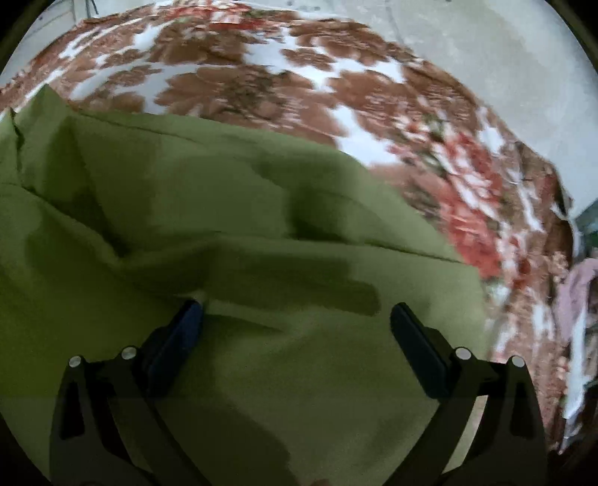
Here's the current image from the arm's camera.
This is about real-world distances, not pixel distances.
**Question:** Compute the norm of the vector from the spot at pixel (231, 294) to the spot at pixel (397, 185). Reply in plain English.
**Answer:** The spot at pixel (231, 294) and the spot at pixel (397, 185) are 189 mm apart.

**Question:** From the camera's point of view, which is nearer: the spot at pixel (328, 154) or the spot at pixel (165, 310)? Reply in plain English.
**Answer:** Of the spot at pixel (328, 154) and the spot at pixel (165, 310), the one in front from the camera's view is the spot at pixel (165, 310).

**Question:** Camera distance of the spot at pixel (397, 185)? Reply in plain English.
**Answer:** The photo places the spot at pixel (397, 185) at a depth of 211 mm.

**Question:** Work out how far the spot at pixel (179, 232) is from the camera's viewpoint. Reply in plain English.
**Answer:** The camera is separated from the spot at pixel (179, 232) by 90 mm.

